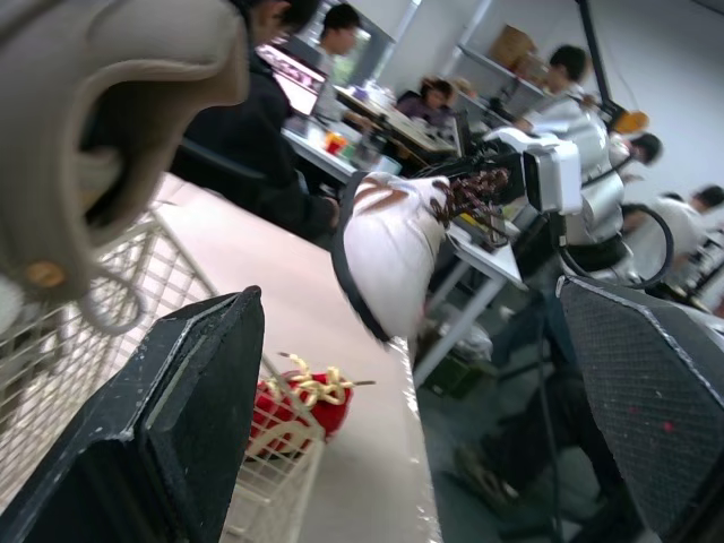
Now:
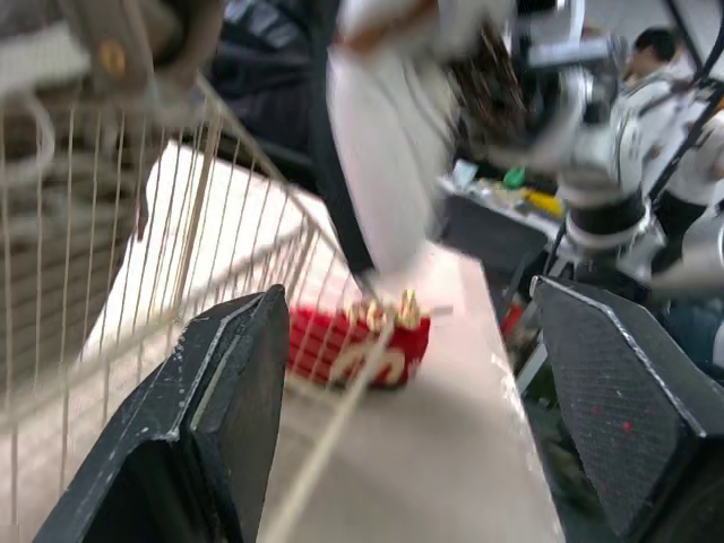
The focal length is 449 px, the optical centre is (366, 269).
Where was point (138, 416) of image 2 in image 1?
on the gripper
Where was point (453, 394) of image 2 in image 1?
[365, 452]
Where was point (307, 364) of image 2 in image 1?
hidden
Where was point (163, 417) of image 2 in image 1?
on the gripper
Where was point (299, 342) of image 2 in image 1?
hidden
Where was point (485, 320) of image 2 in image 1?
[400, 359]
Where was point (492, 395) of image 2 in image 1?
[400, 450]
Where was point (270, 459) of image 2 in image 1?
on the gripper
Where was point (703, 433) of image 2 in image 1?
on the gripper
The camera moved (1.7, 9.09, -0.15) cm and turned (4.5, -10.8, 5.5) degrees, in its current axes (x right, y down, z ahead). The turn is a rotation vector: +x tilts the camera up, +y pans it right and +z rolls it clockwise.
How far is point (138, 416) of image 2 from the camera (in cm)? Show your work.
In image 1: it moves with the camera, so can't triangulate
Estimated depth ≈ 5.8 cm
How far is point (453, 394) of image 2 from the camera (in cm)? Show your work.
In image 1: (365, 452)
Lens distortion: small
With the camera's turn undone = (365, 452) rotated by (-4.5, 10.8, -5.5) degrees = (473, 494)
Parallax in y = 494 − 394 = 100 px
Pixels from centre = 494 − 269 = 225 px
Depth = (focal length × move down − pixels from centre × move ahead) ÷ parallax = (449 × 9.09 − 225 × (-0.15)) ÷ 100 = (4081.41 − (-33.75)) ÷ 100 = 4115.16 ÷ 100 = 41.2 cm
